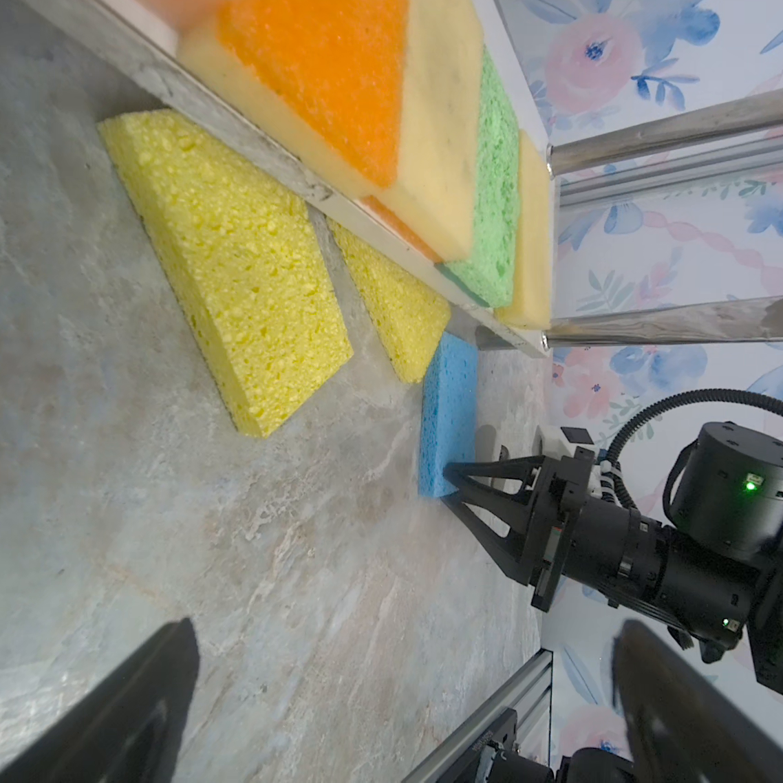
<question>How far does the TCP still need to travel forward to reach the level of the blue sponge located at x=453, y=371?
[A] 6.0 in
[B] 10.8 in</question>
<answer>B</answer>
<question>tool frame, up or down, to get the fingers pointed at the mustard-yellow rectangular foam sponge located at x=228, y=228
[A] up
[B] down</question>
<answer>A</answer>
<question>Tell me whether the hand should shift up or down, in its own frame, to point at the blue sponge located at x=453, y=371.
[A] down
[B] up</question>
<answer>A</answer>
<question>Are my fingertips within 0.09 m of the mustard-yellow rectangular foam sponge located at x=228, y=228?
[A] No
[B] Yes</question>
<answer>A</answer>
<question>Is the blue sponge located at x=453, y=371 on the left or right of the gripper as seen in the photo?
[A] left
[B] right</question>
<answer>B</answer>
